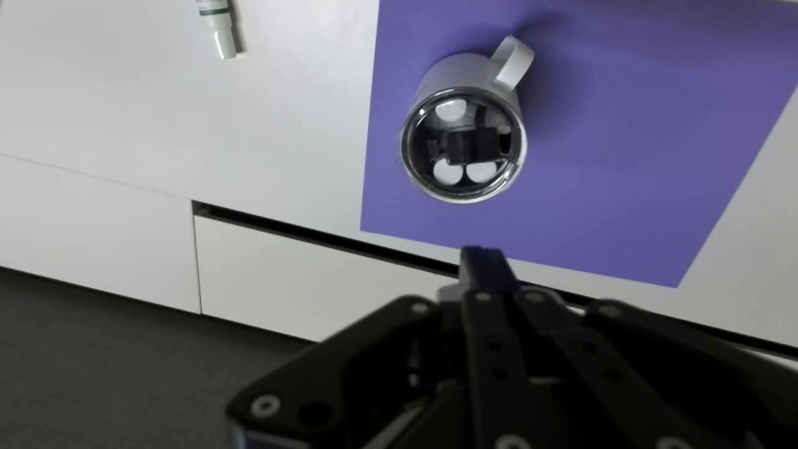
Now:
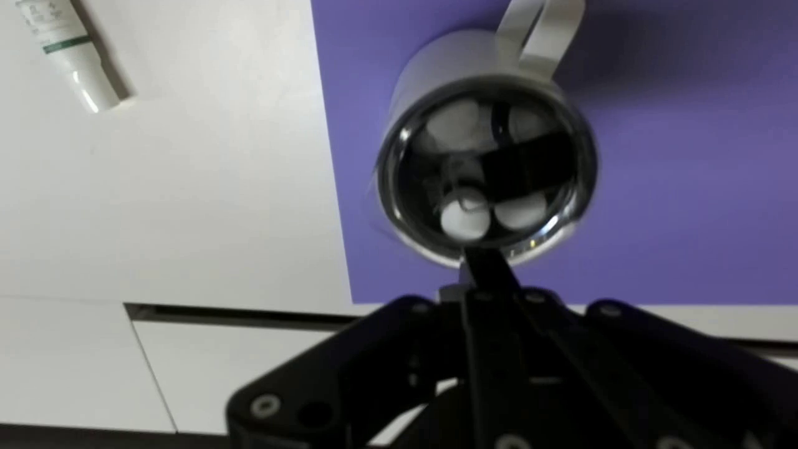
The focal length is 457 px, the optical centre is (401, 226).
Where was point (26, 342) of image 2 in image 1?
[110, 216]
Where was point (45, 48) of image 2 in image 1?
[200, 12]
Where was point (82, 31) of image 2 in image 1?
[225, 4]
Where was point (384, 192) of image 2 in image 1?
[404, 145]
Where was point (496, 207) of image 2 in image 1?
[467, 166]
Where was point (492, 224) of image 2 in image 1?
[463, 176]
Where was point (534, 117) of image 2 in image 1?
[498, 116]
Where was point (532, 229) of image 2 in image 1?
[485, 183]
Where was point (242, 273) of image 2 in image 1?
[286, 192]
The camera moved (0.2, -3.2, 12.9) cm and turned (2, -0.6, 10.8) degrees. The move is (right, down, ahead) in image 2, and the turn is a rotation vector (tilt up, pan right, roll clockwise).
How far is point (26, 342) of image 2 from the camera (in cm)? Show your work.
In image 1: (110, 216)
Lens distortion: small
Without the rotation = (110, 216) rotated by (-2, 0.6, -10.8) degrees = (121, 286)
Shift in x = 121 - 26 = 95 px
Pixels from centre = 121 - 401 = -280 px
Depth = (focal length * move right - pixels from centre * move ahead) / shift = (457 * 0.2 - (-280) * 12.9) / 95 = (91.4 - (-3612)) / 95 = 3703.4 / 95 = 39.0 cm
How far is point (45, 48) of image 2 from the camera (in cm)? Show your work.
In image 1: (200, 12)
Lens distortion: small
Without the rotation = (200, 12) rotated by (-2, 0.6, -10.8) degrees = (174, 72)
Shift in x = 174 - 45 = 129 px
Pixels from centre = 174 - 401 = -227 px
Depth = (focal length * move right - pixels from centre * move ahead) / shift = (457 * 0.2 - (-227) * 12.9) / 129 = (91.4 - (-2928.3)) / 129 = 3019.7 / 129 = 23.4 cm
